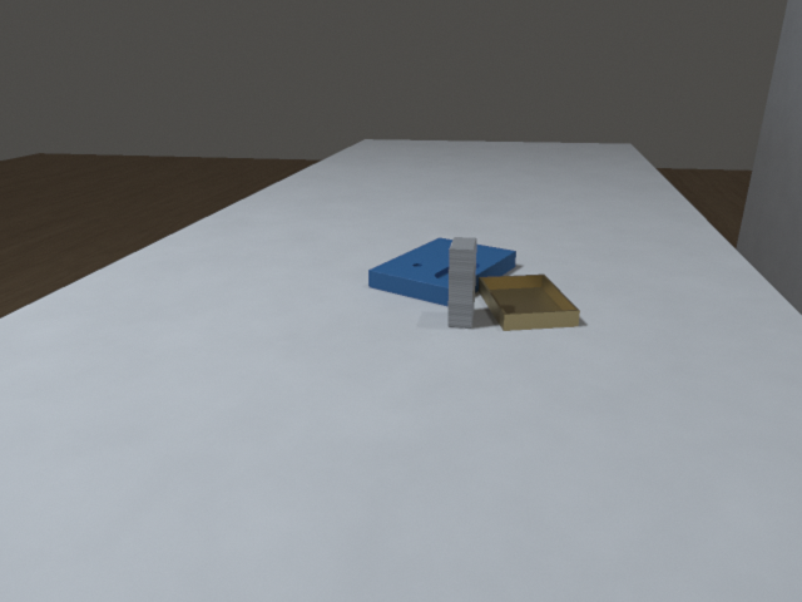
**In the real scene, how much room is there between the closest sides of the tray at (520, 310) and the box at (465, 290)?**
approx. 0.6 in

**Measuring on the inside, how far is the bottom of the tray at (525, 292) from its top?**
approx. 0.4 in

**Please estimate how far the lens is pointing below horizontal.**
approx. 22°

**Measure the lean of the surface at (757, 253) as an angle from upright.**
approx. 0°

